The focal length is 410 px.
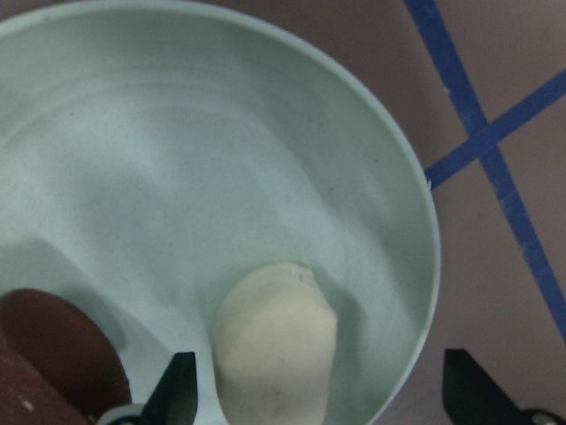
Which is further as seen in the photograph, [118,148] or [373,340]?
[373,340]

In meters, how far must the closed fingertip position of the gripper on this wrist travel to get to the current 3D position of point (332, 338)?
0.02

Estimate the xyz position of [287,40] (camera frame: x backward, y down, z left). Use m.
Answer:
(-0.119, -0.050, 0.000)

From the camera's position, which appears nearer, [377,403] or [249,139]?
[249,139]

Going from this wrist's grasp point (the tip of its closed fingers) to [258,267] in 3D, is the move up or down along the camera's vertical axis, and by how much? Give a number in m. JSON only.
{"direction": "up", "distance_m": 0.036}

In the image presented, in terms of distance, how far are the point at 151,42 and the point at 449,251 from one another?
0.15m

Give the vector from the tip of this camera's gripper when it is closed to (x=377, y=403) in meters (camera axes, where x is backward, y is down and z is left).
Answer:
(-0.015, 0.024, -0.027)

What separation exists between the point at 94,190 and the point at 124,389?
7.3 cm

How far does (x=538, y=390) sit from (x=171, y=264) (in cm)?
21.8

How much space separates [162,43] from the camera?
12.4 cm

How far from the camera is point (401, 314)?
170 millimetres

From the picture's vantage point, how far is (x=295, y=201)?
16.1 centimetres

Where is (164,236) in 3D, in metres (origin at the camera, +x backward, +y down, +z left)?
(-0.156, 0.010, 0.046)

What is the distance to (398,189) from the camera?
150 millimetres

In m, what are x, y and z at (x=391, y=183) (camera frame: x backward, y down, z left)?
(-0.150, -0.010, -0.038)

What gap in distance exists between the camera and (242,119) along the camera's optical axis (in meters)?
0.15

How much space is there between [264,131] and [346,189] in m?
0.04

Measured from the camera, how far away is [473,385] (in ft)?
0.40

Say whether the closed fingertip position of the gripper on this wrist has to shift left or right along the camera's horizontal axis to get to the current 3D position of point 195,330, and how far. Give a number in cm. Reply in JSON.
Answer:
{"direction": "left", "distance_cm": 5.0}

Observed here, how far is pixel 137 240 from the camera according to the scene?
0.506ft

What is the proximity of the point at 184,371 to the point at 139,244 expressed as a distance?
5.1 centimetres

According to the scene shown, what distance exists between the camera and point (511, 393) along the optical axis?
0.23m

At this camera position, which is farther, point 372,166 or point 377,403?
point 377,403

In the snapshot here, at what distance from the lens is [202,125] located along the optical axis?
0.14m

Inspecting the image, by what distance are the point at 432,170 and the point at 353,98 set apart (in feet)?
0.20
